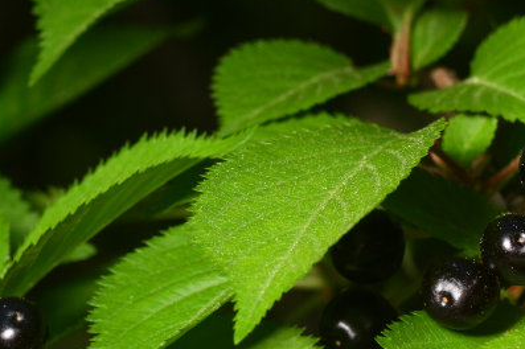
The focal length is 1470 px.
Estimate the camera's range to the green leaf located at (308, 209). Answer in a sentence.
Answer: The camera depth at the green leaf located at (308, 209) is 0.178 metres.
